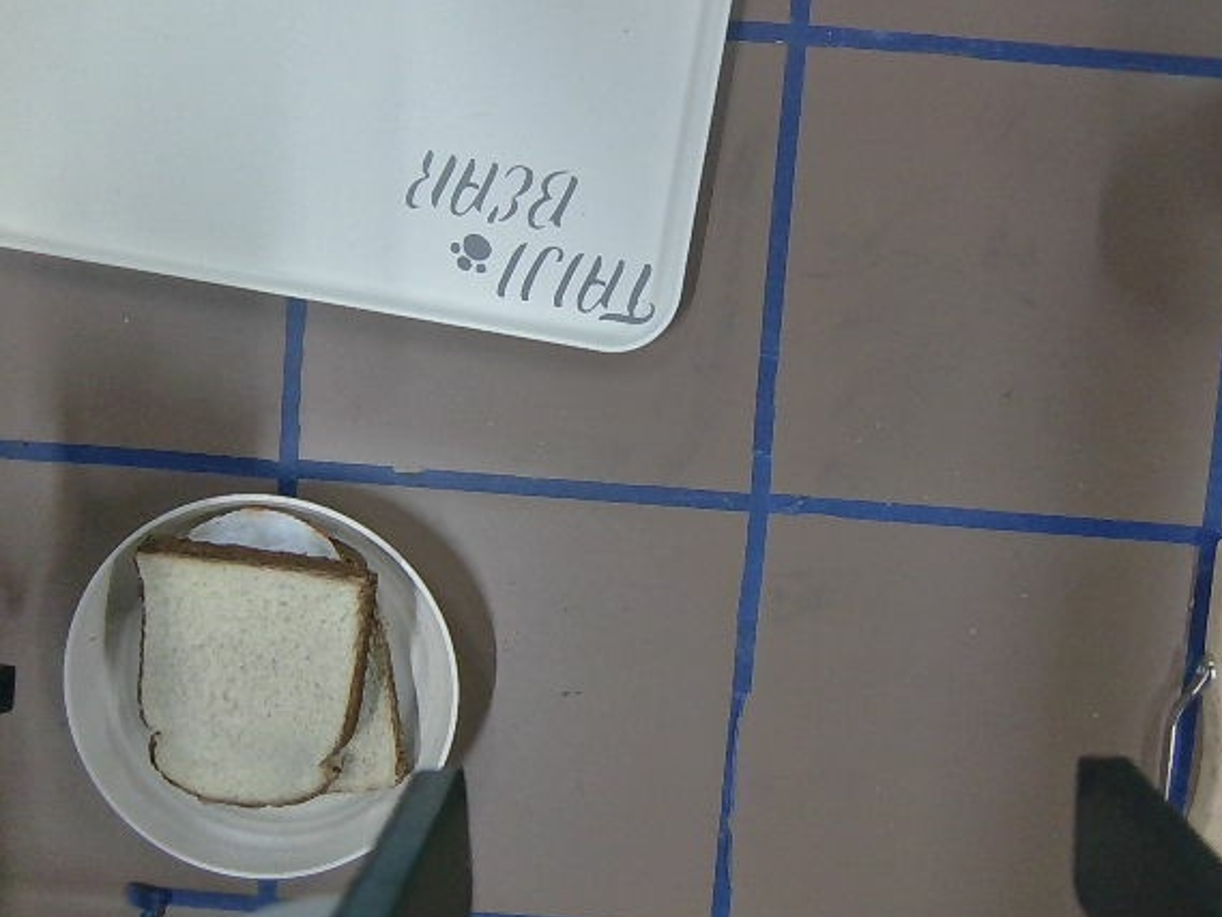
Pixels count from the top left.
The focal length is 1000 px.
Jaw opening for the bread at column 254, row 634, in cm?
10.7 cm
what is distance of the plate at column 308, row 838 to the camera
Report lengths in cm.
52.6 cm
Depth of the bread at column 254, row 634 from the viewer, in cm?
48.1 cm
